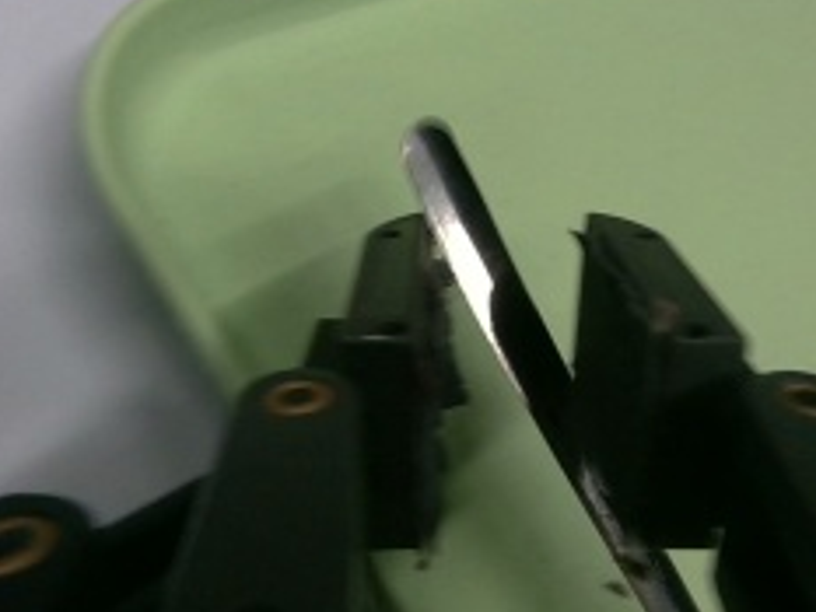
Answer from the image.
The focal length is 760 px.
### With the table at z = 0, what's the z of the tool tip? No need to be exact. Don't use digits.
Two centimetres

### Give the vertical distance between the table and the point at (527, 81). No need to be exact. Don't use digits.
Zero centimetres

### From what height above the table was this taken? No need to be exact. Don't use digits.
Eleven centimetres

